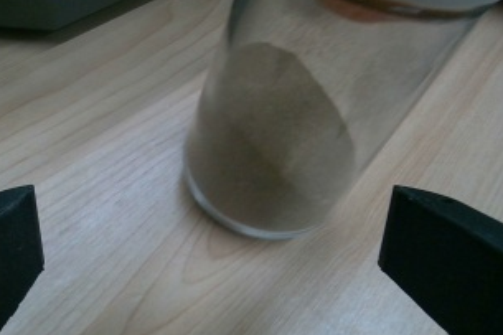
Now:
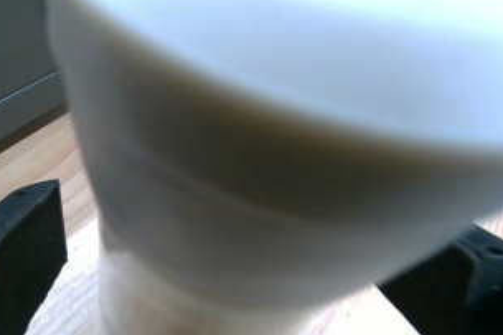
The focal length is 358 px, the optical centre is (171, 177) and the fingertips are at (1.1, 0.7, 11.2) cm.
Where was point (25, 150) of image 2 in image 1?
[97, 38]
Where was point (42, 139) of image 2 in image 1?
[116, 28]
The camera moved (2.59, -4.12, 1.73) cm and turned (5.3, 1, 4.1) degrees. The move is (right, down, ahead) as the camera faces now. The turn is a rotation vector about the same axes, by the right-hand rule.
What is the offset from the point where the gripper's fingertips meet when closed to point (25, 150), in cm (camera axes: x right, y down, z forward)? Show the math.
Same point in image 1: (97, 38)
Lens distortion: small
Without the rotation = (97, 38) rotated by (-5.3, -1, -4.1) degrees = (84, 80)
Shift in y = 80 - 150 = -70 px
Pixels from centre = 80 - 177 = -97 px
Depth = (focal length * move down - pixels from centre * move ahead) / shift = (358 * (-4.12) - (-97) * 1.73) / (-70) = (-1474.96 - (-167.81)) / (-70) = -1307.15 / (-70) = 18.7 cm
Right of the camera = (x - centre x) * depth / focal length = (25 - 171) * 18.7 / 358 = -7.6 cm
Down from the camera = (y - centre y) * depth / focal length = (150 - 177) * 18.7 / 358 = -1.4 cm
From the fingertips = (right, down, depth) - fingertips = (-7.6, -1.4, 18.7) - (1.1, 0.7, 11.2) = (-8.7, -2.1, 7.5) cm
Between the fingers? no
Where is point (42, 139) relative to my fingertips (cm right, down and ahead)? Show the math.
Same point in image 1: (116, 28)
Lens distortion: small
Without the rotation = (116, 28) rotated by (-5.3, -1, -4.1) degrees = (102, 69)
Shift in y = 69 - 139 = -70 px
Pixels from centre = 69 - 177 = -108 px
Depth = (focal length * move down - pixels from centre * move ahead) / shift = (358 * (-4.12) - (-108) * 1.73) / (-70) = (-1474.96 - (-186.84)) / (-70) = -1288.12 / (-70) = 18.4 cm
Right of the camera = (x - centre x) * depth / focal length = (42 - 171) * 18.4 / 358 = -6.6 cm
Down from the camera = (y - centre y) * depth / focal length = (139 - 177) * 18.4 / 358 = -2.0 cm
From the fingertips = (right, down, depth) - fingertips = (-6.6, -2.0, 18.4) - (1.1, 0.7, 11.2) = (-7.7, -2.7, 7.2) cm
Between the fingers? no
